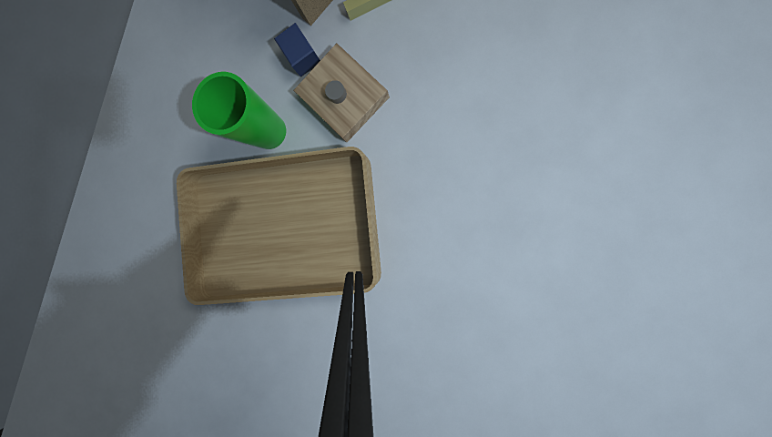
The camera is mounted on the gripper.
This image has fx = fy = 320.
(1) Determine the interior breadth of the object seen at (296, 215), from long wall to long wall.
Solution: ~13.1 cm
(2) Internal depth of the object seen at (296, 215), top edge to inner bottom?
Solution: ~2.5 cm
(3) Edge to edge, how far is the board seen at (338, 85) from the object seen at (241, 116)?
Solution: ~2.8 cm
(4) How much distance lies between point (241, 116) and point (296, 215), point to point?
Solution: ~11.1 cm
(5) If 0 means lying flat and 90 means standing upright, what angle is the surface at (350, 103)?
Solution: ~1 deg
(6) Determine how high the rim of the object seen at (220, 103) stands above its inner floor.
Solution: ~7.9 cm
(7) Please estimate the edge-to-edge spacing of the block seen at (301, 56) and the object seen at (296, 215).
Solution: ~8.8 cm
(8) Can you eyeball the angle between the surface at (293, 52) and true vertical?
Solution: ~90 deg
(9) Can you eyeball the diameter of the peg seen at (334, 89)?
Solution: ~1.8 cm
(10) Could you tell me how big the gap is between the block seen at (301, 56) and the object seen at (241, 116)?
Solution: ~4.5 cm
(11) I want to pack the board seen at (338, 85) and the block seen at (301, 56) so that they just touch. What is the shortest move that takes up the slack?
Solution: ~0.8 cm
